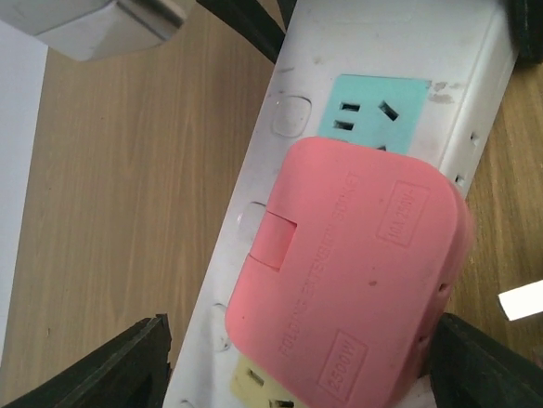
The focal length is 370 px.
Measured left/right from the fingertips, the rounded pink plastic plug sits 1.2 centimetres right.
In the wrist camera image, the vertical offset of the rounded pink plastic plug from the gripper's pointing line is 1.8 centimetres up.
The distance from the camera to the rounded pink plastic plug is 8.9 centimetres.
